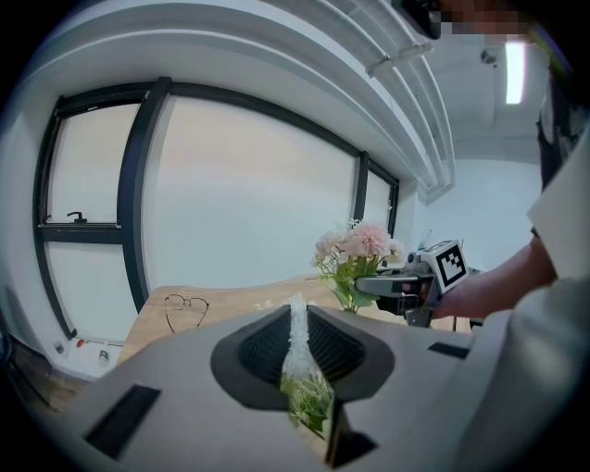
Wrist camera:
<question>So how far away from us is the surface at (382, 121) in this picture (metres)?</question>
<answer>0.898</answer>
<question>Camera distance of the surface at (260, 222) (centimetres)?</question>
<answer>90.2</answer>
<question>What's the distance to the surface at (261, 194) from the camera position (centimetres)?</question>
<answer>87.5</answer>
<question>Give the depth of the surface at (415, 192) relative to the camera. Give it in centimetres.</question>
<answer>146.8</answer>
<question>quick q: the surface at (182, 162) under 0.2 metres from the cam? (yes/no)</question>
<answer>no</answer>
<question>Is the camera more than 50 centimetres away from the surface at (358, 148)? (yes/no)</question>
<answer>yes</answer>
